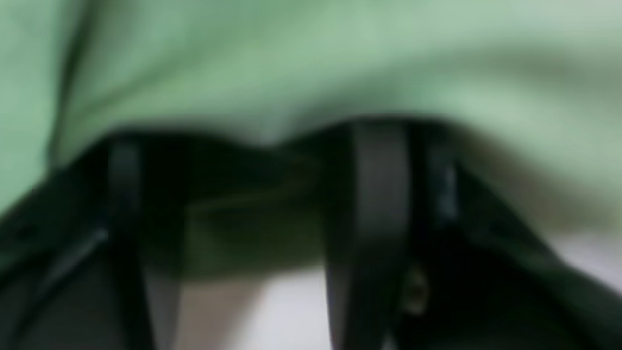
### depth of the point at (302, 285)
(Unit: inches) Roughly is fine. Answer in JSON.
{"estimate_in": 6}

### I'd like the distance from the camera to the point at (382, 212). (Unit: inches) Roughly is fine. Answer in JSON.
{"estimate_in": 3}

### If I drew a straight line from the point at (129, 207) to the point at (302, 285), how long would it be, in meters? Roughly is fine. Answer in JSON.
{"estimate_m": 0.06}

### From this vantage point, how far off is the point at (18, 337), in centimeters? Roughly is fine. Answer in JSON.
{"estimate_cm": 7}

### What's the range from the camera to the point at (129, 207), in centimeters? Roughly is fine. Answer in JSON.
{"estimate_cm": 8}

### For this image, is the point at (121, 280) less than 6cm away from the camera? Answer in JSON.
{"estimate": false}

